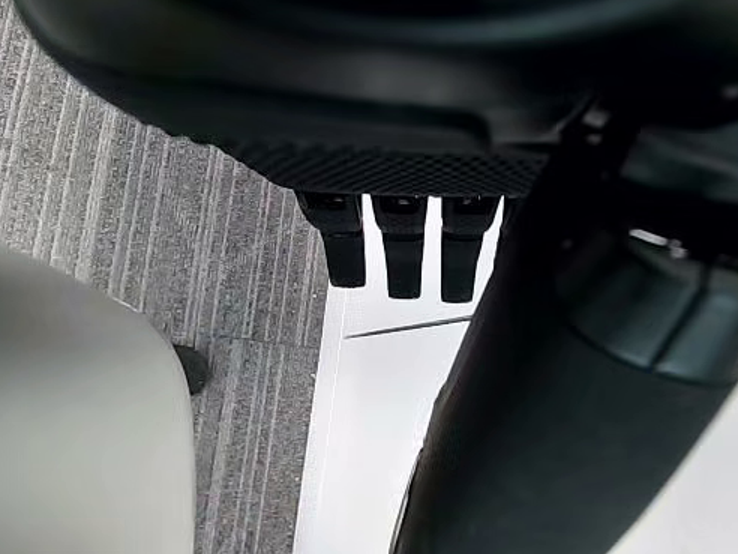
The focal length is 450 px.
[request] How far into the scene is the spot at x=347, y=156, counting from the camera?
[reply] 0.076 m.
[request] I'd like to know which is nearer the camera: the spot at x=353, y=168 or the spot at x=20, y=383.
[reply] The spot at x=353, y=168.
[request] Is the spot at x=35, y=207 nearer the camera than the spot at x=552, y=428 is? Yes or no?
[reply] No.
